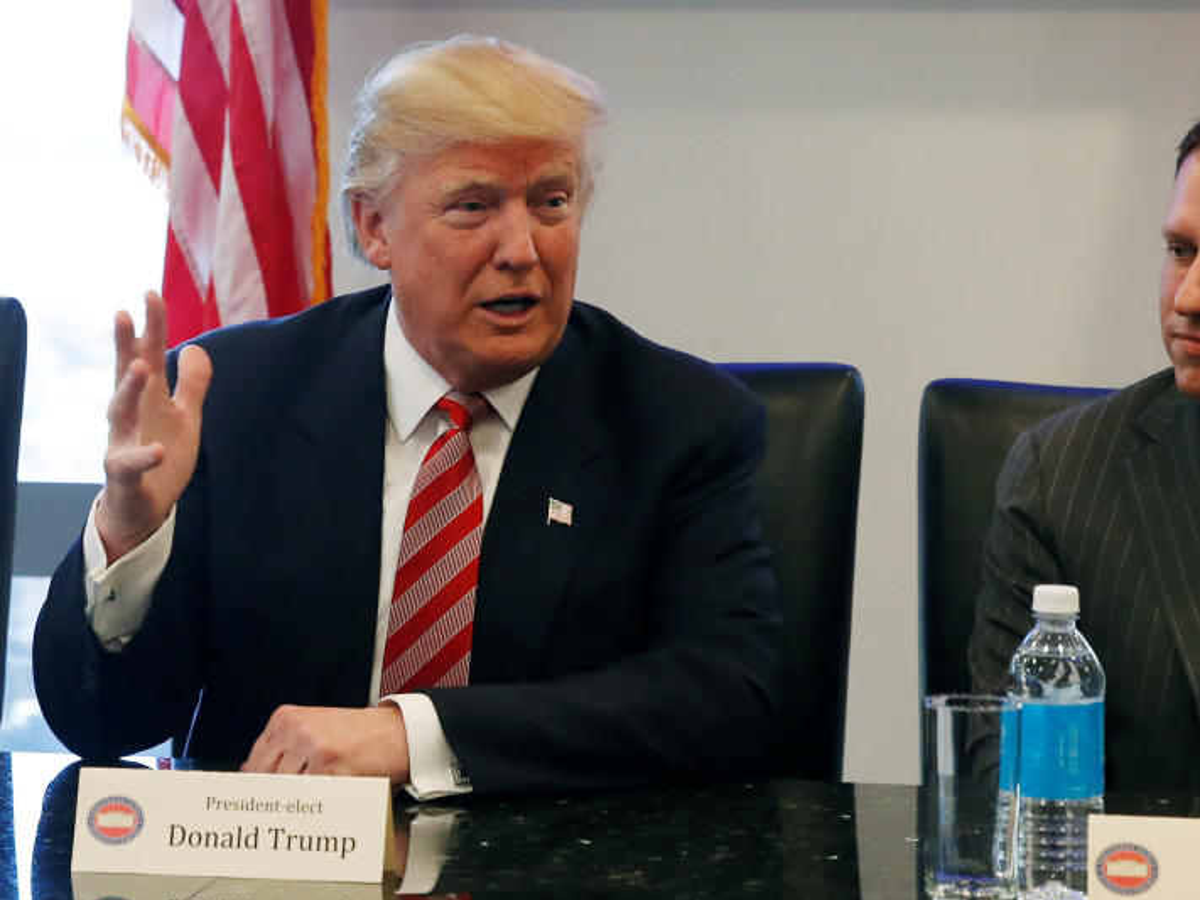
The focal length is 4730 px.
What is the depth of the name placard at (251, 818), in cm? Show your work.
Endpoints: (76, 818), (388, 831)
Actual size ≈ 20.1 cm
Apparent size = sqrt((388 - 76)^2 + (831 - 818)^2) = 312 px
Distance from the camera = focal length * actual size / apparent size = 4730 * 20.1 / 312 = 304.7 cm
